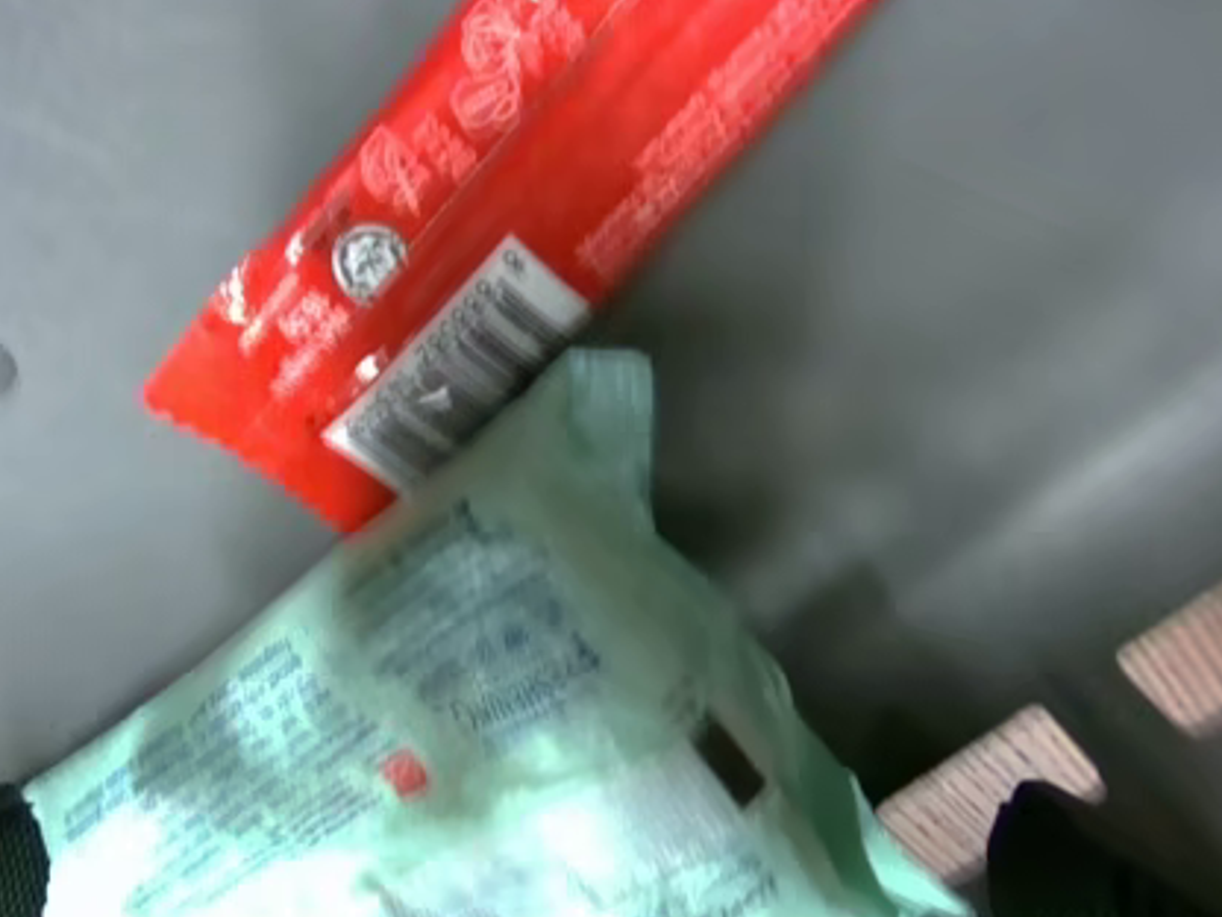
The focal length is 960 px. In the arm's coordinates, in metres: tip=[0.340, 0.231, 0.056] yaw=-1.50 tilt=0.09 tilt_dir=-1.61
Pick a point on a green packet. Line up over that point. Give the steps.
Green packet: at (483, 806)
Spot straight below the gripper: (504, 747)
Error right in the picture: about -0.002 m
Error up in the picture: about -0.007 m
Picture right, in the arm's axes = (cos(yaw), sin(yaw)) = (cos(-1.50), sin(-1.50)) = (0.071, -0.997)
Picture up, in the arm's axes = (-sin(yaw), cos(yaw)) = (0.997, 0.071)
Move = error right * picture right + error up * picture up = -0.002 * (0.071, -0.997) + (-0.007) * (0.997, 0.071) = (-0.007, 0.001) m
Goal = tip + move = (0.340, 0.231) + (-0.007, 0.001) = (0.333, 0.232) m
Length of the move = sqrt((-0.007)^2 + 0.001^2) = 0.007 m
Lined up before moving (within 0.02 m)? 0.007 < 0.02, so yes
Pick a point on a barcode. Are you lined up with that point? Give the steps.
Barcode: at (503, 324)
Spot straight below the gripper: (504, 747)
Error right in the picture: about 0.001 m
Error up in the picture: about 0.043 m
Picture right, in the arm's axes = (cos(yaw), sin(yaw)) = (cos(-1.50), sin(-1.50)) = (0.071, -0.997)
Picture up, in the arm's axes = (-sin(yaw), cos(yaw)) = (0.997, 0.071)
Move = error right * picture right + error up * picture up = 0.001 * (0.071, -0.997) + 0.043 * (0.997, 0.071) = (0.043, 0.002) m
Goal = tip + move = (0.340, 0.231) + (0.043, 0.002) = (0.383, 0.233) m
Length of the move = sqrt(0.043^2 + 0.002^2) = 0.043 m
Lined up (within 0.02 m)? 0.043 >= 0.02, so no
